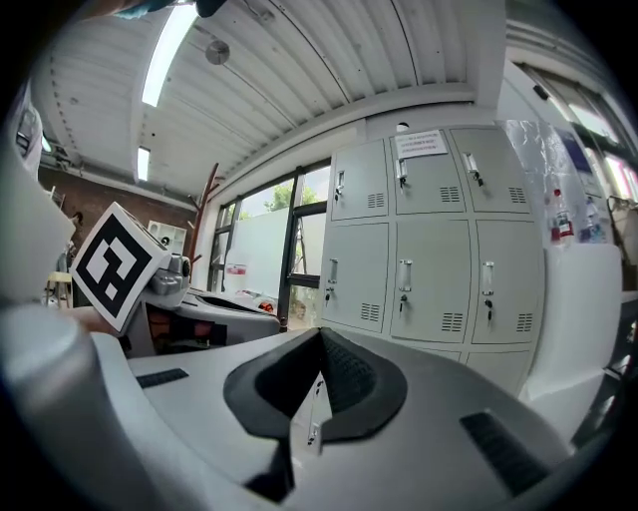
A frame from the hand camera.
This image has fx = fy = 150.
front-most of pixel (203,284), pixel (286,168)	Pixel (286,168).
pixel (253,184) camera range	2.44 m.
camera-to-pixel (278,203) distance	2.19 m.
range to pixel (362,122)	1.20 m.
